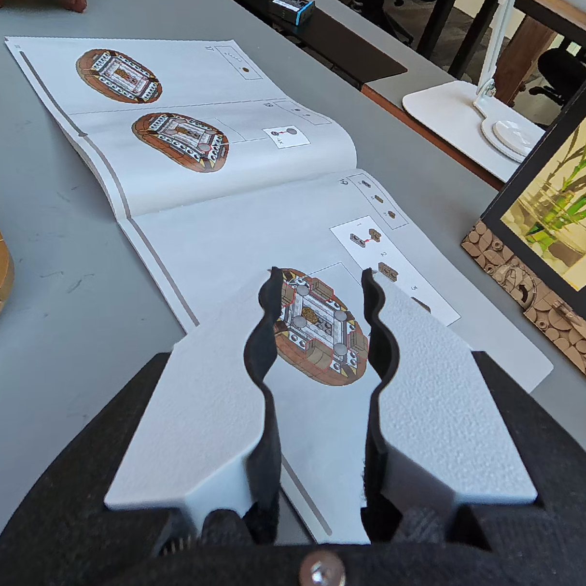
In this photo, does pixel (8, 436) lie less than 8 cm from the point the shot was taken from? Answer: no
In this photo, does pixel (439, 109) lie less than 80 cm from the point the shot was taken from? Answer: yes
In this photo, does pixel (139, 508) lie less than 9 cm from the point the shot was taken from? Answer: yes
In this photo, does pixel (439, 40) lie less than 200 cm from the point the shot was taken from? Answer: no
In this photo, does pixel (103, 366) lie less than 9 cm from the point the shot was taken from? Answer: no
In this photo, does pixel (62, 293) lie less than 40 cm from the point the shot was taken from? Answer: yes
